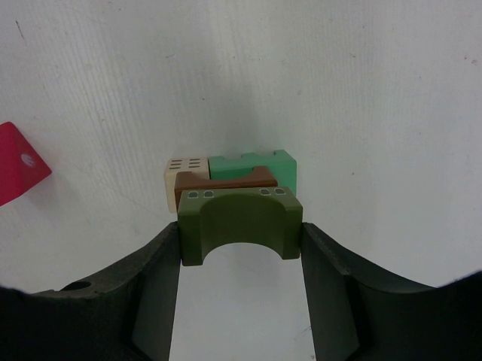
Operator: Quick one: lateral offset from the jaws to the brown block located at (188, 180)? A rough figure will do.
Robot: left 3 cm
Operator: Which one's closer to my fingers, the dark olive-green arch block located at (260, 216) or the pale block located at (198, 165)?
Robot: the dark olive-green arch block
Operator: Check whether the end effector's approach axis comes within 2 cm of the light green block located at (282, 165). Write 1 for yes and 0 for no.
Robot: 0
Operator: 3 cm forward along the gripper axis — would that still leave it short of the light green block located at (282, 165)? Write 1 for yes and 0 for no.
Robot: 1
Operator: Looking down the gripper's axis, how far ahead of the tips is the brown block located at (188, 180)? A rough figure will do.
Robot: 3 cm
